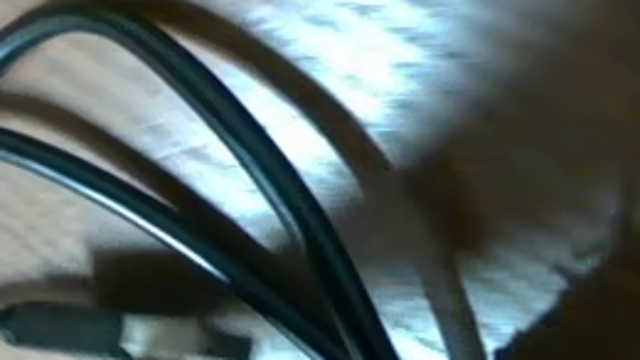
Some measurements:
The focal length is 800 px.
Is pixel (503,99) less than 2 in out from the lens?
No

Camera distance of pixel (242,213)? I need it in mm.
101 mm from the camera.

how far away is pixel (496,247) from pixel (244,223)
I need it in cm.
I get 3.2 cm.

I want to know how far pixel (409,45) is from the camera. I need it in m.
Around 0.084 m.

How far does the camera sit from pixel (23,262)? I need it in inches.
I'd estimate 4.9 in.

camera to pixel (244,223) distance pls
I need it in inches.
It's roughly 4.0 in from the lens.

